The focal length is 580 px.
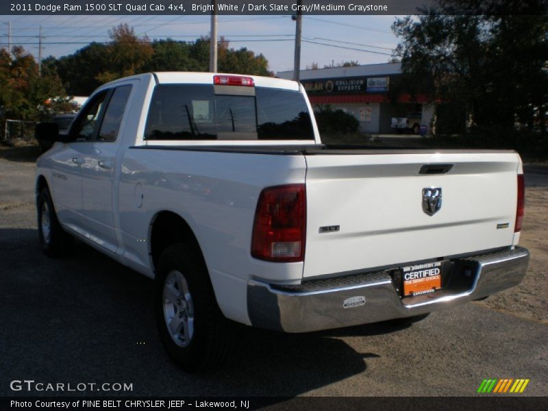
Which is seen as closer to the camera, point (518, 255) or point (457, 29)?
point (518, 255)

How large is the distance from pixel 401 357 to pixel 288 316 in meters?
1.55

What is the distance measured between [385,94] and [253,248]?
4699cm

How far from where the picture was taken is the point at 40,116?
2688 centimetres

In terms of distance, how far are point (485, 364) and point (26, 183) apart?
12.8 m

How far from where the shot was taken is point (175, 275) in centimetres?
395

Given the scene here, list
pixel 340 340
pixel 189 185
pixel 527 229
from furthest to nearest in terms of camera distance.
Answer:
pixel 527 229 > pixel 340 340 > pixel 189 185

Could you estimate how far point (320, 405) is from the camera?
11.5ft

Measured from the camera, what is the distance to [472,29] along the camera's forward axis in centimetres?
2909

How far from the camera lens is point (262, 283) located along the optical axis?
124 inches

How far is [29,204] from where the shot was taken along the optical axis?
36.0 feet

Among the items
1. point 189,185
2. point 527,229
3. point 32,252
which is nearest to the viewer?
point 189,185

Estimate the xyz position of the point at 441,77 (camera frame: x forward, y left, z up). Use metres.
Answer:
(31.78, -9.17, 6.99)

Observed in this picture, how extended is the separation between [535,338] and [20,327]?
4.14m

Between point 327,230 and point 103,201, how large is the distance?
102 inches

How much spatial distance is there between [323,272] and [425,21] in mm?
30519

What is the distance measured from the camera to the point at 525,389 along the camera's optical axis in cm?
382

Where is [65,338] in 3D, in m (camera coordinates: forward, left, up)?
(4.45, 1.60, -1.02)

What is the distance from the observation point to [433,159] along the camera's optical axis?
140 inches

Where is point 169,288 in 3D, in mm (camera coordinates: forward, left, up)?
(4023, 724, -577)

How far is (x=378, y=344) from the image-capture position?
4.54m

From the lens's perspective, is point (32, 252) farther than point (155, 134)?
Yes

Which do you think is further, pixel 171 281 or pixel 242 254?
pixel 171 281
